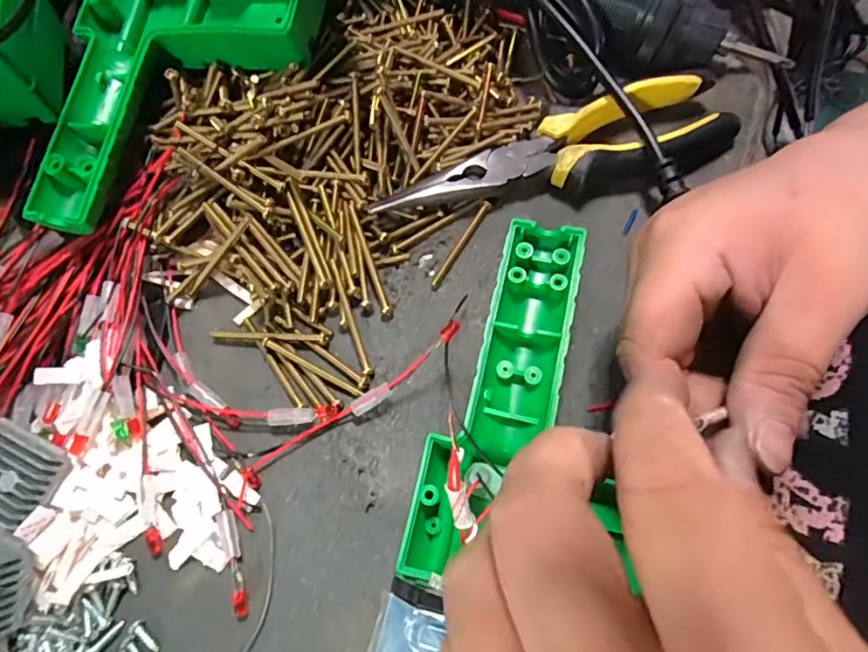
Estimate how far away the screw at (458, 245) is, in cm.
26.0
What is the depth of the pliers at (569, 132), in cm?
26.8
